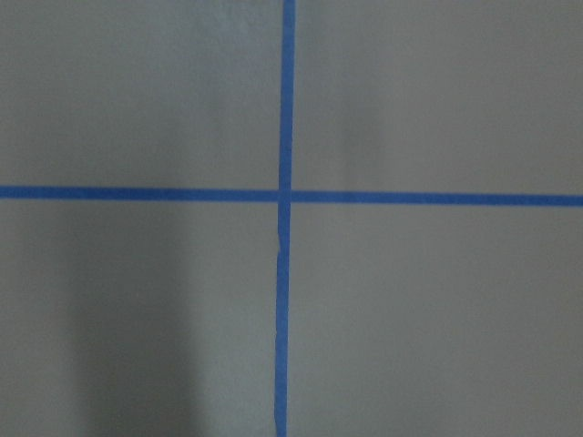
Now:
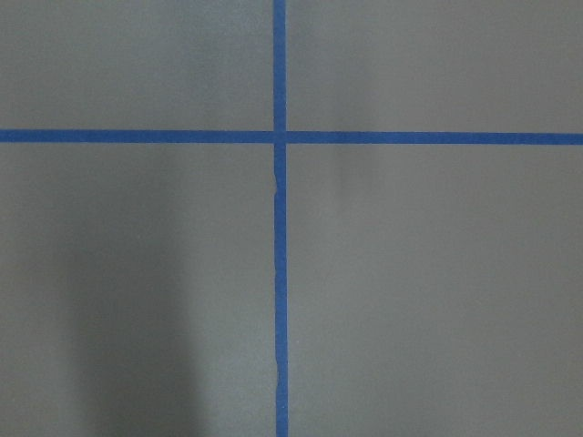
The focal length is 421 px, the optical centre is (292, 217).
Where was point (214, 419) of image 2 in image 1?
out of view
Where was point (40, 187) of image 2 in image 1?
[39, 244]
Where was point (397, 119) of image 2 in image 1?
[404, 179]
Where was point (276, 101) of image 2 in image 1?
[281, 160]
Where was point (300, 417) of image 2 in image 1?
out of view
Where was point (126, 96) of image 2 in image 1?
[129, 154]
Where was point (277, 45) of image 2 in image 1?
[284, 103]
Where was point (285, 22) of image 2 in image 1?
[292, 80]
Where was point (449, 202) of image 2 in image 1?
[456, 264]
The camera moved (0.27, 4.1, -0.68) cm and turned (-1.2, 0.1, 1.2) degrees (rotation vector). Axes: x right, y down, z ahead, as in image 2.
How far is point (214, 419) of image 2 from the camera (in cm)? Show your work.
Same point in image 1: out of view, so can't triangulate
Estimated depth ≈ 34.1 cm
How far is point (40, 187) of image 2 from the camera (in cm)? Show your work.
Same point in image 1: (39, 244)
Lens distortion: small
Without the rotation = (39, 244) rotated by (1.2, -0.1, -1.2) degrees = (39, 240)
Shift in y = 240 - 187 = 53 px
Pixels from centre = 240 - 217 = 23 px
Depth = (focal length × move down - pixels from centre × move ahead) / shift = (421 × 4.1 - 23 × (-0.68)) / 53 = (1726.1 - (-15.64)) / 53 = 1741.74 / 53 = 32.9 cm
